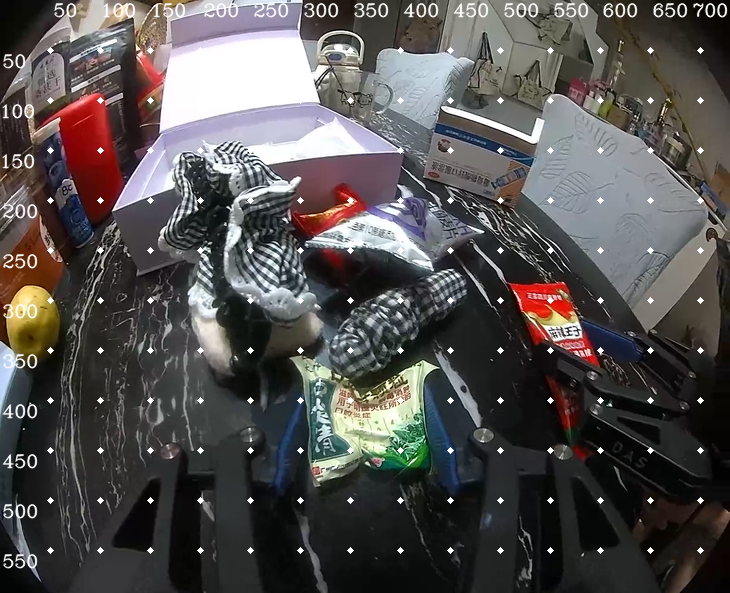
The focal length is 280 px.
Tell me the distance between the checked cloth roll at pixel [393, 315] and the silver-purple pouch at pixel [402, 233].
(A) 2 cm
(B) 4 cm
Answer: (B)
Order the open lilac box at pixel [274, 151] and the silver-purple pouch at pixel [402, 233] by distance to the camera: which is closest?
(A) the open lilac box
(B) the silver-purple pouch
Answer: (B)
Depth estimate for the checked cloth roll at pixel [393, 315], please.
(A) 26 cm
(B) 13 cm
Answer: (B)
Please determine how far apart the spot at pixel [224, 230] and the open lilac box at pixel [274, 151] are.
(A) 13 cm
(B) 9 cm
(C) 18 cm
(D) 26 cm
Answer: (D)
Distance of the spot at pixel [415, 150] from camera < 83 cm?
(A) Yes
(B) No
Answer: (A)
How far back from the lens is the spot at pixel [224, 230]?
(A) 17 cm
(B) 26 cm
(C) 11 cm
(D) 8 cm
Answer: (C)
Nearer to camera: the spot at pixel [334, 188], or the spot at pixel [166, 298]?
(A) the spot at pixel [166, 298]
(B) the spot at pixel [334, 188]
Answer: (A)
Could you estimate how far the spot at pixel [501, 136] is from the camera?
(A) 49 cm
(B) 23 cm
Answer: (B)
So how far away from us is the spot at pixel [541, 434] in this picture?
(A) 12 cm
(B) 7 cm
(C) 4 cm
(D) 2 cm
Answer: (A)
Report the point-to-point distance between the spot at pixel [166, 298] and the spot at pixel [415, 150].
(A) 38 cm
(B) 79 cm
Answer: (A)
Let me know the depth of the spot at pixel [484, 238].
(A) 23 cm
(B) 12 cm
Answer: (A)
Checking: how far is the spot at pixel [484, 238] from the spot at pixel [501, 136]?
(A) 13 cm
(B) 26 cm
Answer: (A)
